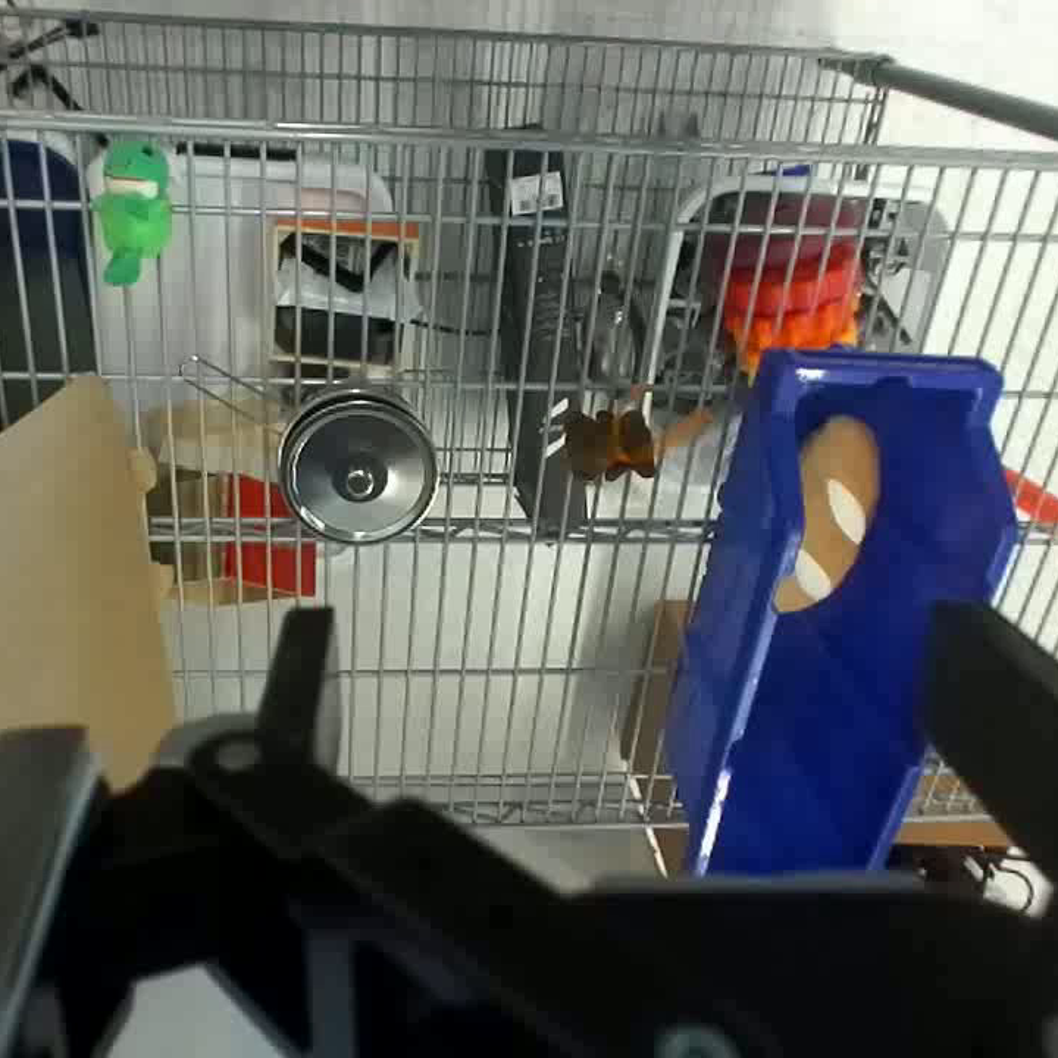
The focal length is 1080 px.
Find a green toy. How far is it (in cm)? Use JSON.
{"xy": [134, 213], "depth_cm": 58.2}
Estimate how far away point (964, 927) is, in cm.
9.2
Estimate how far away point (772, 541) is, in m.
0.600
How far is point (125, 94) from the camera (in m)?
1.187
